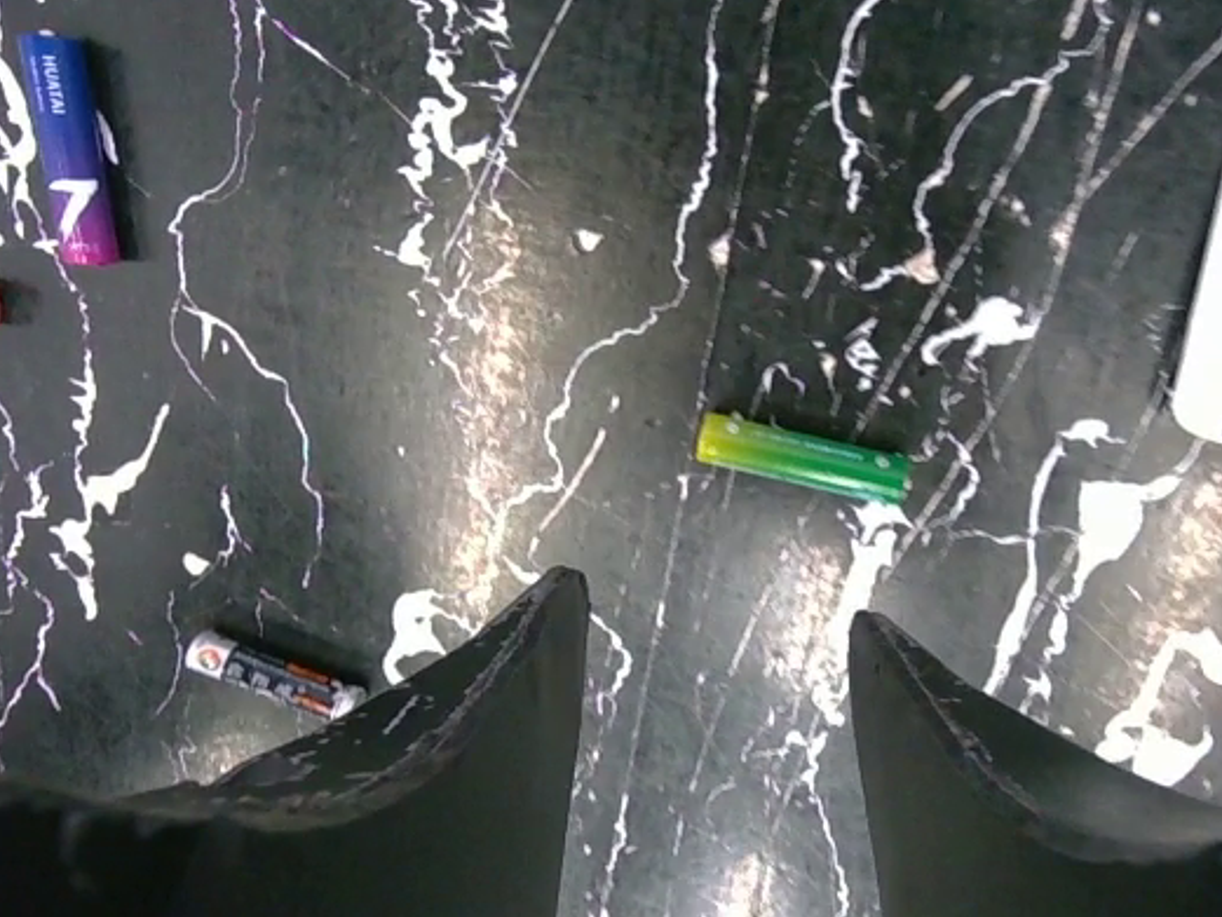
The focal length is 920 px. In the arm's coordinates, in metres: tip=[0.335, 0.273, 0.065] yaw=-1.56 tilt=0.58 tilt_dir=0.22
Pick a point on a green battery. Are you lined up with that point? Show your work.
Green battery: pixel (754, 449)
Going straight down, the gripper lands at: (750, 532)
Error right in the image ~ 0.001 m
Error up in the image ~ 0.021 m
Image right, in the arm's axes = (cos(yaw), sin(yaw)) = (cos(-1.56), sin(-1.56)) = (0.011, -1.000)
Image up, in the arm's axes = (-sin(yaw), cos(yaw)) = (1.000, 0.011)
Move = error right * image right + error up * image up = 0.001 * (0.011, -1.000) + 0.021 * (1.000, 0.011) = (0.021, -0.001) m
Target = tip + move = (0.335, 0.273) + (0.021, -0.001) = (0.356, 0.272) m
Length of the move = sqrt(0.021**2 + (-0.001)**2) = 0.021 m
Lined up (within 0.02 m)? 0.021 >= 0.02, so no
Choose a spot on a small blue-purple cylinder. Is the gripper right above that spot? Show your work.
Small blue-purple cylinder: pixel (62, 99)
Going straight down, the gripper lands at: (750, 532)
Error right in the image ~ -0.134 m
Error up in the image ~ 0.089 m
Image right, in the arm's axes = (cos(yaw), sin(yaw)) = (cos(-1.56), sin(-1.56)) = (0.011, -1.000)
Image up, in the arm's axes = (-sin(yaw), cos(yaw)) = (1.000, 0.011)
Move = error right * image right + error up * image up = -0.134 * (0.011, -1.000) + 0.089 * (1.000, 0.011) = (0.088, 0.135) m
Target = tip + move = (0.335, 0.273) + (0.088, 0.135) = (0.423, 0.408) m
Length of the move = sqrt(0.088**2 + 0.135**2) = 0.161 m
Lined up (within 0.02 m)? 0.161 >= 0.02, so no
